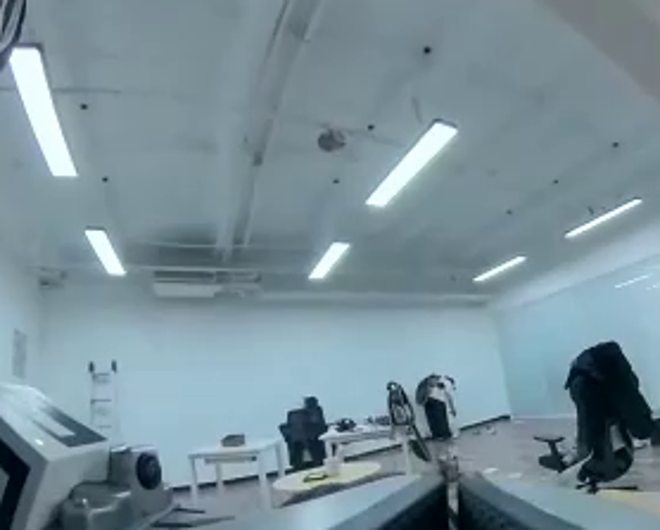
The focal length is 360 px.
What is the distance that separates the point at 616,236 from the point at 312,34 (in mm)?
4928

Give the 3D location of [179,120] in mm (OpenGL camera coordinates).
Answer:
(-1324, 1218, -3077)

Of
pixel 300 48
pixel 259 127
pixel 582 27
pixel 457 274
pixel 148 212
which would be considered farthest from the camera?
pixel 457 274

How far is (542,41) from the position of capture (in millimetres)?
2367

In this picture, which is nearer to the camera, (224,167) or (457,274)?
(224,167)

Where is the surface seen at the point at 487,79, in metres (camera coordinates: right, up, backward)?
(1.296, 1.696, -2.805)

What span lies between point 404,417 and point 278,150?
293.6 cm

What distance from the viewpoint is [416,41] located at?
2518mm

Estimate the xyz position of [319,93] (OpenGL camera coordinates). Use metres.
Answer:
(-0.145, 1.450, -3.018)

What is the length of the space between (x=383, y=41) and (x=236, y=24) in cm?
105.6

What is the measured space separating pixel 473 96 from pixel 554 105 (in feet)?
2.976

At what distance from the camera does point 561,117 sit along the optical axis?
312.8 cm

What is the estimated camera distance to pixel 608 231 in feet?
14.162

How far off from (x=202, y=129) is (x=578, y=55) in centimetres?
334.6

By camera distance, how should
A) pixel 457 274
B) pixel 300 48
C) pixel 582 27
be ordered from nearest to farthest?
pixel 582 27 < pixel 300 48 < pixel 457 274

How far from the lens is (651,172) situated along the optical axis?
11.778ft

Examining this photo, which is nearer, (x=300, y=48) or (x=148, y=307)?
(x=300, y=48)

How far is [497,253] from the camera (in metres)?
5.725

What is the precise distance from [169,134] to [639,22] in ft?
11.308

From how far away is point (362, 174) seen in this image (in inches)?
162.49

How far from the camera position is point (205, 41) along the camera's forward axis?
239.9 cm

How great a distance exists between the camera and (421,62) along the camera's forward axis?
270.7cm
